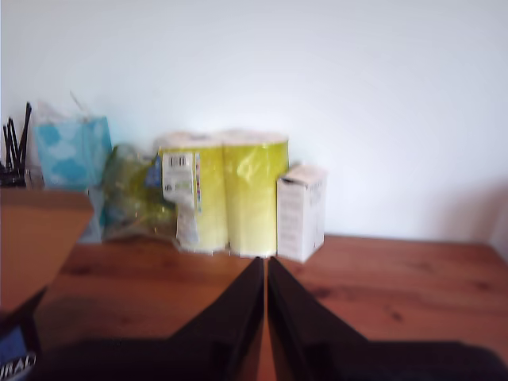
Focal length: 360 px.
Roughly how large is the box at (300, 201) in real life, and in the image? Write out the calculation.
Physical size ≈ 17.7 cm
Edges: (298, 260), (302, 165)
Size in the image = √((302 - 298)² + (260 - 165)²) = 95 px
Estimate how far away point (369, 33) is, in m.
0.623
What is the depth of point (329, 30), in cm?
63.2
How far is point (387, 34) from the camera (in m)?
0.619
